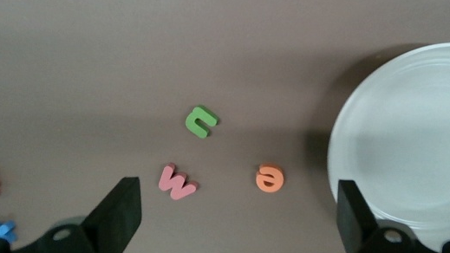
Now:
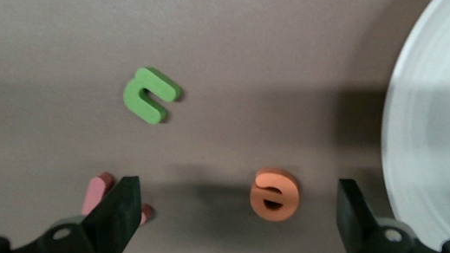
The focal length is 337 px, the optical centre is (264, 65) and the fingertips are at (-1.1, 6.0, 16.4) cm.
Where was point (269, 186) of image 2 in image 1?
[267, 173]
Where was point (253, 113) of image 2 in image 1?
[259, 132]
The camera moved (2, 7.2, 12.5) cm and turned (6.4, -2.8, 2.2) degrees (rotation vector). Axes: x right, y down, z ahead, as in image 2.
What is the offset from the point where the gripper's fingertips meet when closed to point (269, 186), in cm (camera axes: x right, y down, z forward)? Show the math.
Same point in image 1: (267, 173)
Lens distortion: small
Corrected for the turn = (267, 173) rotated by (-6.4, 2.8, -2.2) degrees = (289, 216)
Parallax in y = 216 - 186 = 30 px
Pixels from centre = 216 - 65 = 151 px
Depth = (focal length * move down - pixels from centre * move ahead) / parallax = (337 * 7.2 - 151 * 12.5) / 30 = (2426.4 - 1887.5) / 30 = 538.9 / 30 = 18.0 cm
Right of the camera = (x - centre x) * depth / focal length = (269 - 264) * 18.0 / 337 = 0.3 cm
Down from the camera = (y - centre y) * depth / focal length = (186 - 65) * 18.0 / 337 = 6.5 cm
Offset = (right, down, depth) - fingertips = (0.3, 6.5, 18.0) - (-1.1, 6.0, 16.4) = (1.4, 0.5, 1.6) cm
Would the fingertips close on that exact spot? no
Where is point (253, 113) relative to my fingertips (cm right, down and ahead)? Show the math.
Same point in image 1: (259, 132)
Lens distortion: small
Corrected for the turn = (259, 132) rotated by (-6.4, 2.8, -2.2) degrees = (279, 172)
Parallax in y = 172 - 113 = 59 px
Pixels from centre = 172 - 65 = 107 px
Depth = (focal length * move down - pixels from centre * move ahead) / parallax = (337 * 7.2 - 107 * 12.5) / 59 = (2426.4 - 1337.5) / 59 = 1088.9 / 59 = 18.5 cm
Right of the camera = (x - centre x) * depth / focal length = (253 - 264) * 18.5 / 337 = -0.6 cm
Down from the camera = (y - centre y) * depth / focal length = (113 - 65) * 18.5 / 337 = 2.6 cm
Offset = (right, down, depth) - fingertips = (-0.6, 2.6, 18.5) - (-1.1, 6.0, 16.4) = (0.5, -3.4, 2.1) cm
Would the fingertips close on that exact spot? no
